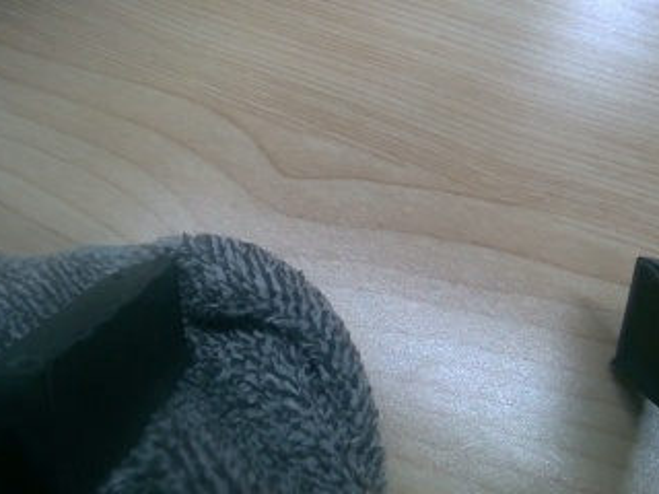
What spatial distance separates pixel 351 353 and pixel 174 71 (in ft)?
0.355

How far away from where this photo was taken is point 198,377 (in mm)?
82

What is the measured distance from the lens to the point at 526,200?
11.1 centimetres

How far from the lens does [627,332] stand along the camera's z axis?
7.9cm

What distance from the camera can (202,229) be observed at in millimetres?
114

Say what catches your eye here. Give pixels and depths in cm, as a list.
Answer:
- towel (264,392): 7.8 cm

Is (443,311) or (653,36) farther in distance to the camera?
(653,36)

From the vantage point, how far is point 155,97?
5.38 inches

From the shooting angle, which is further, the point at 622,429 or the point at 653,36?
the point at 653,36

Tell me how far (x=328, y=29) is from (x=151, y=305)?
111 millimetres

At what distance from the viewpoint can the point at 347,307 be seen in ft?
0.336

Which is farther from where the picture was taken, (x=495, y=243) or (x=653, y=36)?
(x=653, y=36)

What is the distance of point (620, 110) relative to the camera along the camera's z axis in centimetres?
12.1

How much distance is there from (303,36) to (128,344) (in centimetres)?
11.4

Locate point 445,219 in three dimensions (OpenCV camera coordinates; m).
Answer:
(0.029, -0.007, 0.110)

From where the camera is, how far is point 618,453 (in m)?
0.084

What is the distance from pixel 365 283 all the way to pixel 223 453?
47 millimetres

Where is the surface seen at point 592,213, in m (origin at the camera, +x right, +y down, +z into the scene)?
(0.066, -0.009, 0.107)
